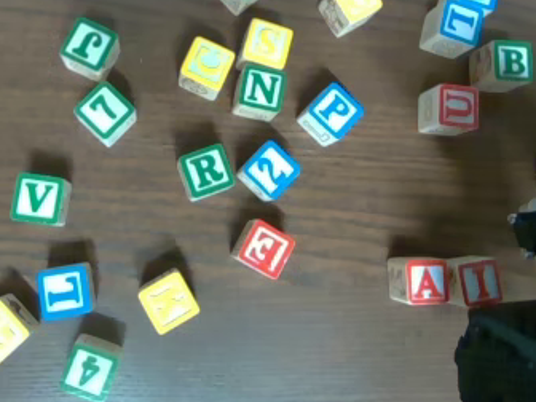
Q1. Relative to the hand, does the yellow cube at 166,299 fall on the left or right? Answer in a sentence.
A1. It's left for the yellow cube at 166,299.

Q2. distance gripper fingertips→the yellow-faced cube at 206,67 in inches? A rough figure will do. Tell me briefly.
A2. Around 11 inches to the yellow-faced cube at 206,67.

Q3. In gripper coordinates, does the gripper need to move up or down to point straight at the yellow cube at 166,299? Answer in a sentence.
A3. It's down.

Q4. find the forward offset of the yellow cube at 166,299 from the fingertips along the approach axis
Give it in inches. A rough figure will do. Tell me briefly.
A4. 7 inches ahead.

